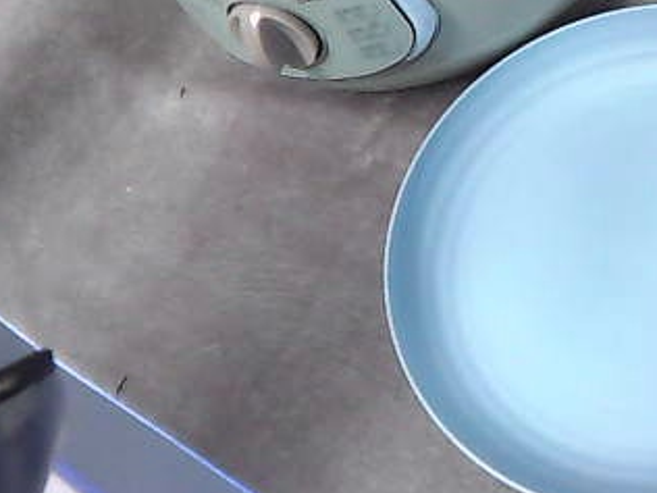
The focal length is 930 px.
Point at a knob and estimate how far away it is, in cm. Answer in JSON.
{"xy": [277, 40], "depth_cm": 37.8}
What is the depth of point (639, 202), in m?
0.372
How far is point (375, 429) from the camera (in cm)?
38.7
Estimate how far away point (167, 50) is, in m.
0.534
